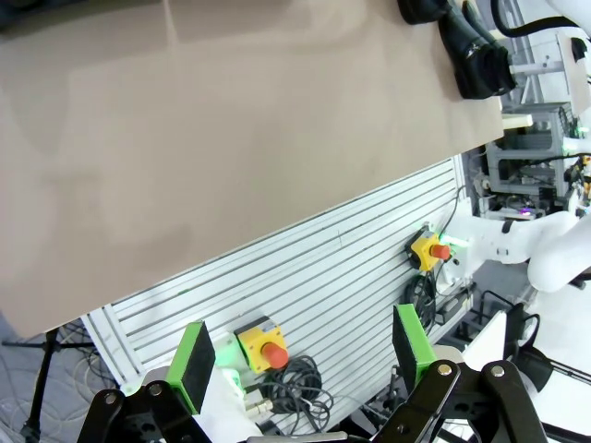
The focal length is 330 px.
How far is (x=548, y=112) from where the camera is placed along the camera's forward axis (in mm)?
1828

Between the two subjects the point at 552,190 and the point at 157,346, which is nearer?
the point at 157,346

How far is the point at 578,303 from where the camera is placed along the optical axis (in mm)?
2808

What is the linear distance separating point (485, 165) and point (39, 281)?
278.6 cm

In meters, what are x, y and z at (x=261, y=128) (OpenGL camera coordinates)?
(-0.048, 0.134, -0.444)

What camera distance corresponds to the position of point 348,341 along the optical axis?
2.586 ft

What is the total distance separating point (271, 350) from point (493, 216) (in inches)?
101.16

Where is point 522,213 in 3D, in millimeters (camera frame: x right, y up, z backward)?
(1876, 112, -2363)

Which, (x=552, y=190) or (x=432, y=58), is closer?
(x=432, y=58)

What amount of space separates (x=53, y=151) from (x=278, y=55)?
32.8 centimetres

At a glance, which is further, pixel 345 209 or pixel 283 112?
pixel 345 209

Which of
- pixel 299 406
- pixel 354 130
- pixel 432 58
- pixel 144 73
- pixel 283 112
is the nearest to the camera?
pixel 144 73

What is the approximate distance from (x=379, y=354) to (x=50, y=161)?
0.873 metres

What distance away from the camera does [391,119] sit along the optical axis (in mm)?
577

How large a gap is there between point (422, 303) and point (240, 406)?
1.938 feet

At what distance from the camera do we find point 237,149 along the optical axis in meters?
0.430

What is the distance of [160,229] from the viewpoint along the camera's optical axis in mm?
388

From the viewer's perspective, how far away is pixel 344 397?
2.676ft

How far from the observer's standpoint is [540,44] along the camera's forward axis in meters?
2.457

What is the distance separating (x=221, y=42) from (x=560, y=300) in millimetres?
4305

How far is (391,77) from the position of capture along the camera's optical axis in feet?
1.862

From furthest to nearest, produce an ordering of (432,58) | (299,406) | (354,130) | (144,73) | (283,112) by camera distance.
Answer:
1. (299,406)
2. (432,58)
3. (354,130)
4. (283,112)
5. (144,73)

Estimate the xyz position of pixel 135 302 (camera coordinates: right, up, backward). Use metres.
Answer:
(-0.272, -0.126, -0.511)
